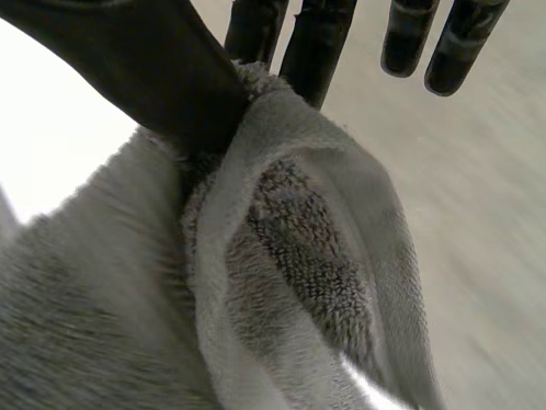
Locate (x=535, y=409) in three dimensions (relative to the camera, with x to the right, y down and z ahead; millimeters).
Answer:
(310, 241, 515)

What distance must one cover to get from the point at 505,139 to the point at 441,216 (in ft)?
0.404

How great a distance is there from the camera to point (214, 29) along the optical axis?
0.758m

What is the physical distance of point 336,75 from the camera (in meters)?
0.641

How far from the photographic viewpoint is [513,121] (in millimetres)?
521

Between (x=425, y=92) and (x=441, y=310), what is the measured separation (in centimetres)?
29.0

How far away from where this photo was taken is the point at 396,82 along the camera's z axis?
0.594 meters

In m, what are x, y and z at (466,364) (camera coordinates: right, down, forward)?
(0.245, 0.202, 0.552)

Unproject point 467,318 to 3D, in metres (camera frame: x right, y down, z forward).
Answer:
(0.247, 0.144, 0.551)

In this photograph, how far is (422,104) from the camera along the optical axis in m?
0.577

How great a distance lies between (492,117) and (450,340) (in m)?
0.289

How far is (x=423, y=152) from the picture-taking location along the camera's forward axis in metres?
0.577

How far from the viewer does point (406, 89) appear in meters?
0.588

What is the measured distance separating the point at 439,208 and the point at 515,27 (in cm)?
24.2

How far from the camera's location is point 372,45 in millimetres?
611

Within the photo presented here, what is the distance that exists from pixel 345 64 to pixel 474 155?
0.739 feet

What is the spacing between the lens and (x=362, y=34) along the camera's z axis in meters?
0.619

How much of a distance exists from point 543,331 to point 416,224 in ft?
0.624
